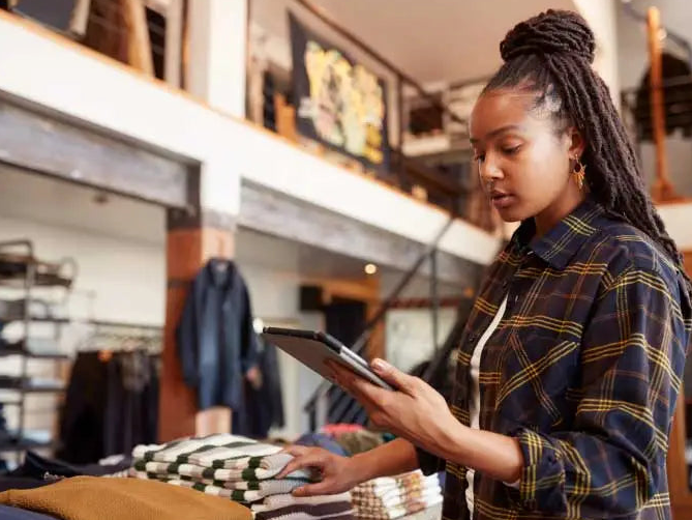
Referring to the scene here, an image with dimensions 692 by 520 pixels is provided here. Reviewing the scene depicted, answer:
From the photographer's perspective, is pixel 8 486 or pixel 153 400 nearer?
pixel 8 486

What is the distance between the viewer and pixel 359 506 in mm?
1706

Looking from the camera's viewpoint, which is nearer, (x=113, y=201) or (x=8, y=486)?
(x=8, y=486)

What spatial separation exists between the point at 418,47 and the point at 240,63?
14.0 ft

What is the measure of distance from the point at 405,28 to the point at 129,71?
15.6 feet

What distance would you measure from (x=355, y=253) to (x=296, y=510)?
13.5ft

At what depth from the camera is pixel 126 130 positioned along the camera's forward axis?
355cm

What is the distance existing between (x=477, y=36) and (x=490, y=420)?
733 cm

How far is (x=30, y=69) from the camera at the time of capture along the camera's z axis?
3094mm

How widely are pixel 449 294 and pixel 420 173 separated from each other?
140 cm

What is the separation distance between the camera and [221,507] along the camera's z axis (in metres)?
1.20

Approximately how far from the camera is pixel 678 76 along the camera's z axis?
7.78 metres

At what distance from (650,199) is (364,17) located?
681 cm

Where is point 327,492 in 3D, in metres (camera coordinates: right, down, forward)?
(-0.03, 0.41, 1.39)

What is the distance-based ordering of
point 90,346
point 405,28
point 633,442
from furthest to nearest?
1. point 405,28
2. point 90,346
3. point 633,442

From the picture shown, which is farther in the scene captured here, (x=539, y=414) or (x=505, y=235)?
(x=505, y=235)

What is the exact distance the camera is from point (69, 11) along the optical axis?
3580mm

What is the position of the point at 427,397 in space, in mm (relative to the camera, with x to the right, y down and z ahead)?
(97, 163, 928)

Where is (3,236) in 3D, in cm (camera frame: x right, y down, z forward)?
(-256, -17, 575)

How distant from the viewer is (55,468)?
1.91m

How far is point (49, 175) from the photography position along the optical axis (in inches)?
131

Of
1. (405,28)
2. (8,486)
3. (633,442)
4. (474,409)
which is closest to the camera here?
(633,442)

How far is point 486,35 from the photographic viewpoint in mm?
7812
